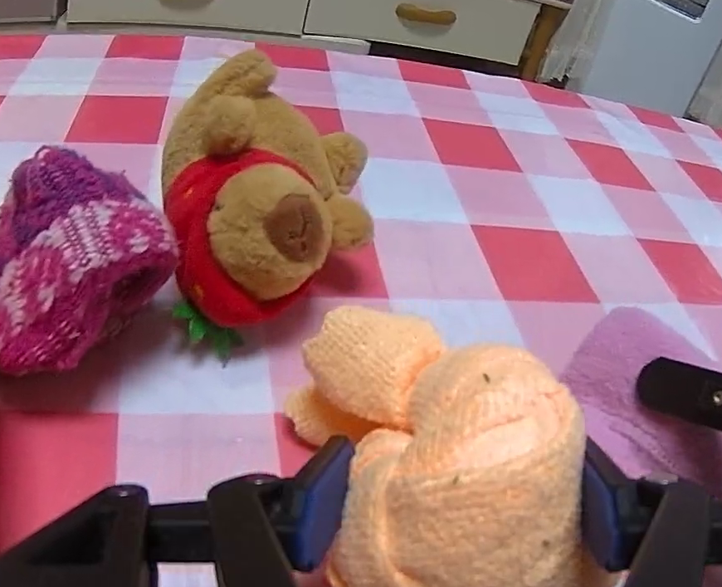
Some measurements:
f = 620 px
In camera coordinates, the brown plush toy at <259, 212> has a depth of 7.1 in.
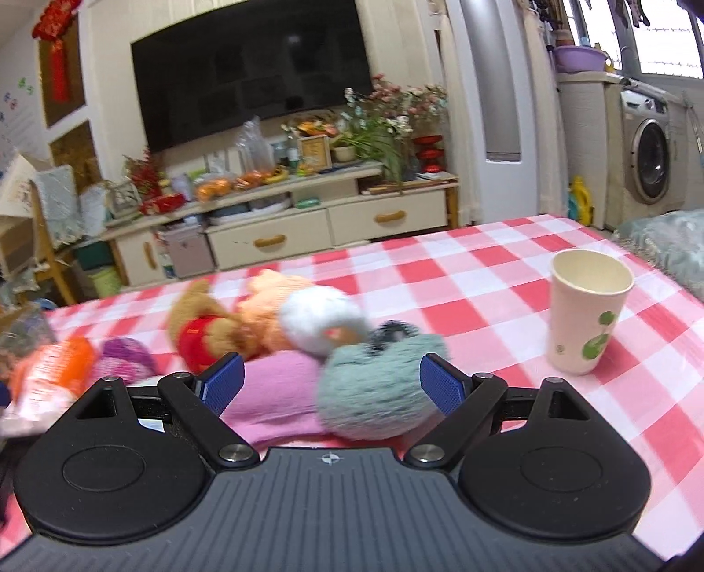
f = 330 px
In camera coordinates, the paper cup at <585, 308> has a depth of 6.5 in.
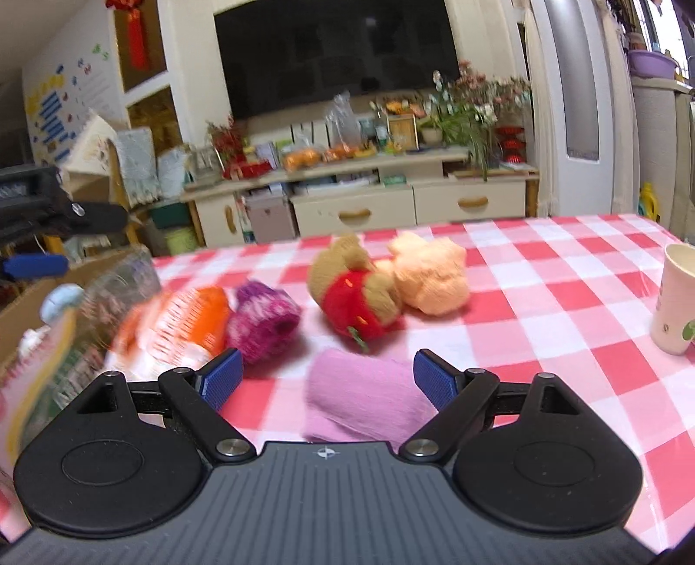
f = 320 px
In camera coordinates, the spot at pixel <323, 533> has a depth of 1.5 in.
